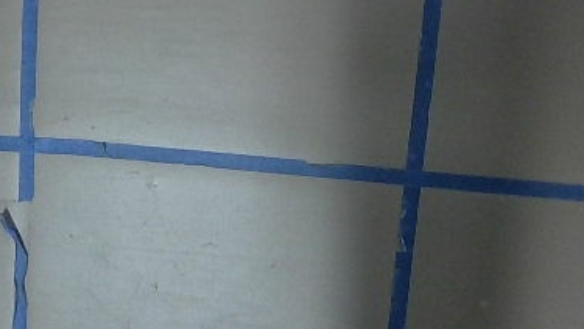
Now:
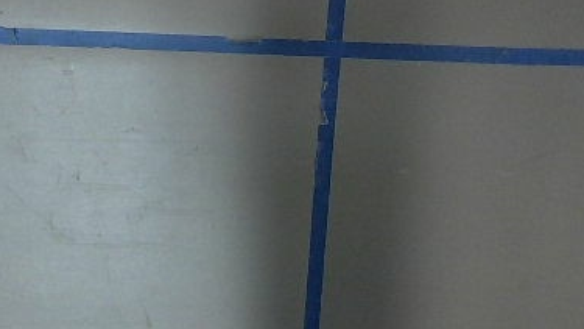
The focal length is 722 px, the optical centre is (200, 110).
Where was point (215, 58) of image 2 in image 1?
[295, 180]
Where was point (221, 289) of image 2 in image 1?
out of view
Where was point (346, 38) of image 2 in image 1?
[427, 168]
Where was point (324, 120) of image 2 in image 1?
[402, 248]
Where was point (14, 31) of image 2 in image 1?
[104, 145]
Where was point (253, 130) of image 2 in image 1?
[329, 252]
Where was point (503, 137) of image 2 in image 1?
out of view
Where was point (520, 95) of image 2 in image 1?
out of view
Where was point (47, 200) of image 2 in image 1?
[126, 306]
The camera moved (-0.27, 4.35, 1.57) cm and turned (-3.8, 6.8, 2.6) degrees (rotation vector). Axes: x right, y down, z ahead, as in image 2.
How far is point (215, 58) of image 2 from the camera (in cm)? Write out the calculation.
Same point in image 1: (295, 180)
Lens distortion: small
Without the rotation = (295, 180) rotated by (3.8, -6.8, -2.6) degrees = (211, 129)
Shift in y = 129 - 58 = 71 px
Pixels from centre = 129 - 110 = 19 px
Depth = (focal length * move down - pixels from centre * move ahead) / shift = (722 * 4.35 - 19 * 1.57) / 71 = (3140.7 - 29.83) / 71 = 3110.87 / 71 = 43.8 cm
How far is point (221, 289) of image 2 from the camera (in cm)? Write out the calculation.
Same point in image 1: out of view, so can't triangulate
Depth: about 46.4 cm
